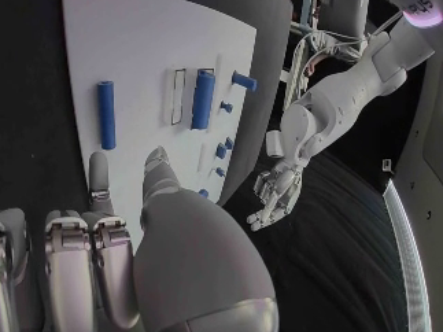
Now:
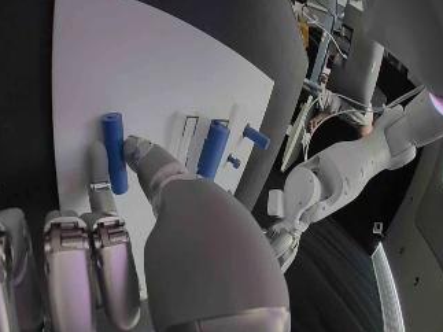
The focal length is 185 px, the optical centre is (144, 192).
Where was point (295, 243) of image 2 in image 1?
[298, 179]
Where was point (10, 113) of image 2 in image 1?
[38, 91]
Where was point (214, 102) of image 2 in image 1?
[200, 56]
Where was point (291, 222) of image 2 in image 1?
[291, 159]
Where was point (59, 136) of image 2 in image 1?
[77, 103]
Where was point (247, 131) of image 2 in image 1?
[235, 77]
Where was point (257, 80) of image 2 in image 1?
[238, 30]
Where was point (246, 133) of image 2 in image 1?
[234, 80]
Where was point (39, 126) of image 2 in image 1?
[61, 98]
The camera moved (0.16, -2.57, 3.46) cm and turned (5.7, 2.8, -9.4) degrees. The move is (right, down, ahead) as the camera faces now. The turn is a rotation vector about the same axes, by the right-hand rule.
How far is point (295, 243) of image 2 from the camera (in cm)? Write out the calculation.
In image 1: (298, 179)
Lens distortion: too large to triangulate
Depth: about 35.7 cm
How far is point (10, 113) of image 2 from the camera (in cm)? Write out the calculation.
In image 1: (38, 91)
Lens distortion: too large to triangulate
Depth: about 8.8 cm
